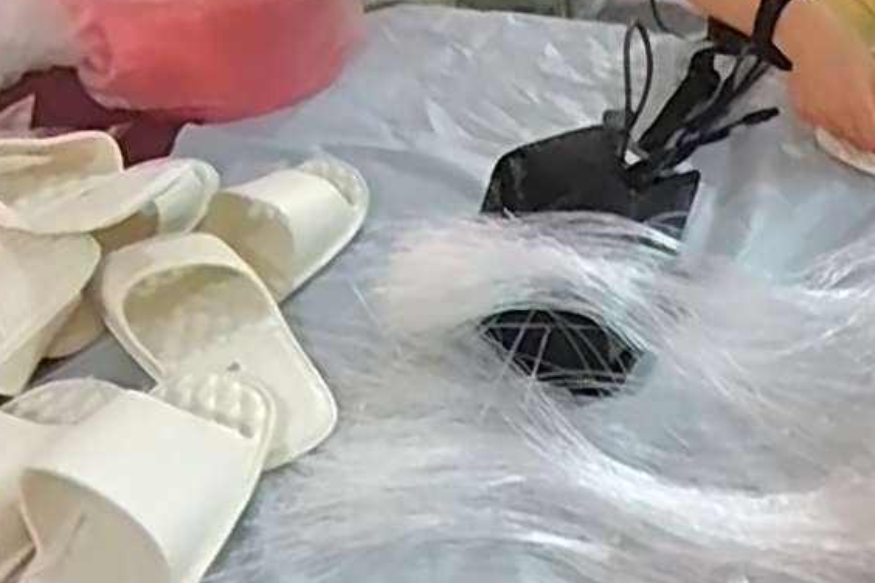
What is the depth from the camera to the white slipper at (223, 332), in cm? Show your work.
Opposite edges: (122, 247), (318, 445)
Physical span across the line of sight: about 18.9 cm
Span in pixels = sqrt((318 - 122)^2 + (445 - 247)^2) = 279 px
Focal length: about 1020 px
Distance from the camera = focal length * physical span / span in pixels = 1020 * 18.9 / 279 = 69.1 cm
